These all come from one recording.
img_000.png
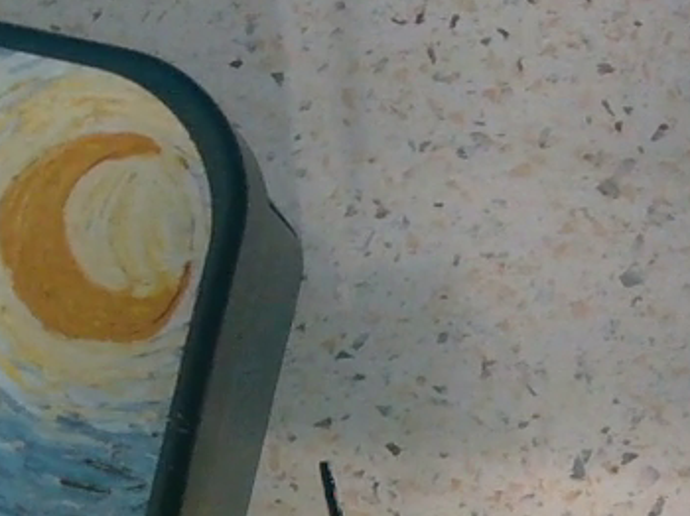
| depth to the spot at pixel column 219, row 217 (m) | 0.071 |
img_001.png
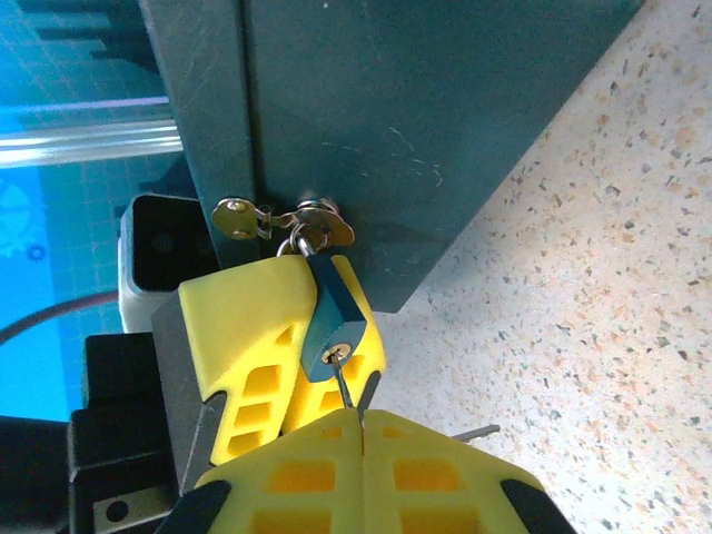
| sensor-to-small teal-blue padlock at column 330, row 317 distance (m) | 0.104 |
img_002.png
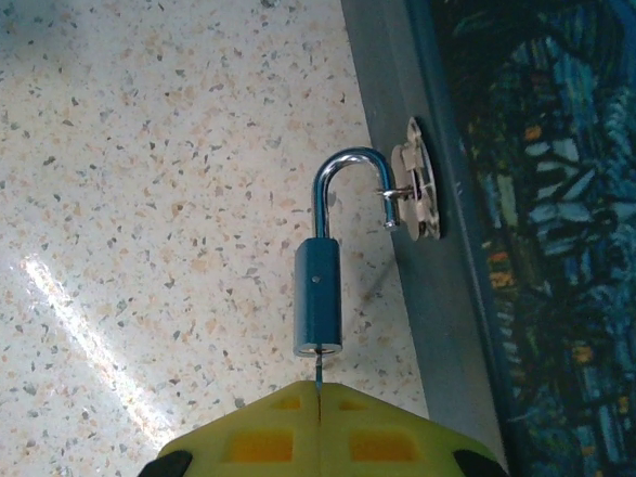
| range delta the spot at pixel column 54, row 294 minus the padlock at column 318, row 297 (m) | 0.048 |
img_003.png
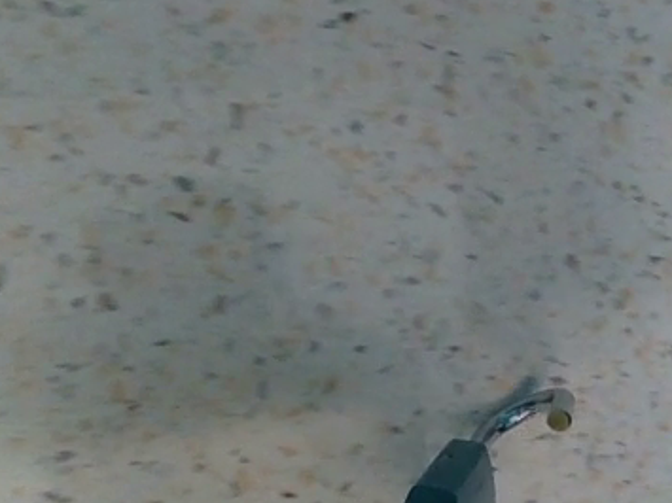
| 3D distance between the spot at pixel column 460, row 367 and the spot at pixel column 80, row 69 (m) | 0.088 |
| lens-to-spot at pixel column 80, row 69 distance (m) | 0.132 |
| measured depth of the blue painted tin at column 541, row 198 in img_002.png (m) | 0.068 |
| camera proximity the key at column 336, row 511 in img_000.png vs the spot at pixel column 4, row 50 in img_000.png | spot at pixel column 4, row 50 in img_000.png |
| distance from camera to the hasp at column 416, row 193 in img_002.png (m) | 0.085 |
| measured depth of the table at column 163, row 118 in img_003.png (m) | 0.134 |
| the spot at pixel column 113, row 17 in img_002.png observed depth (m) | 0.146 |
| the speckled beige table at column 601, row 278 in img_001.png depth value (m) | 0.129 |
